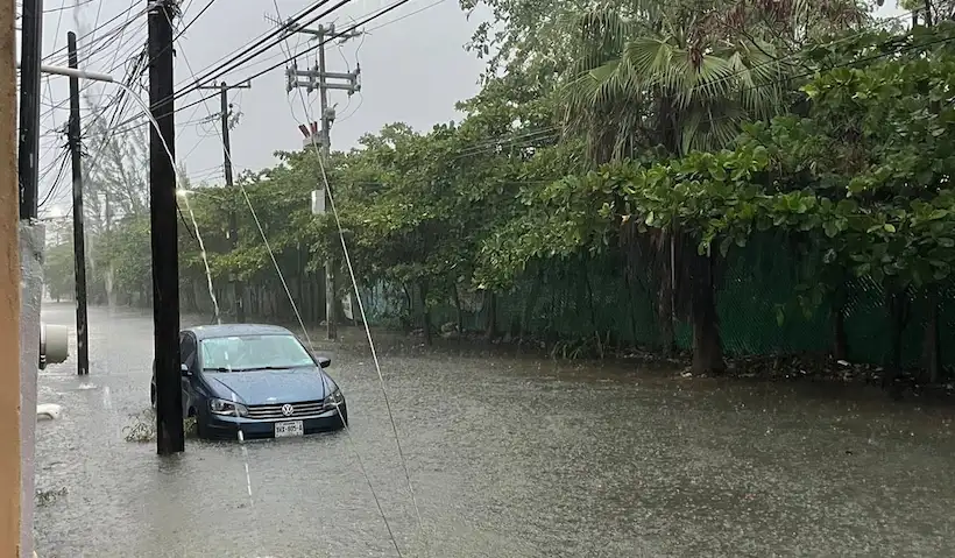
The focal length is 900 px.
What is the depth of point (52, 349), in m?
3.754
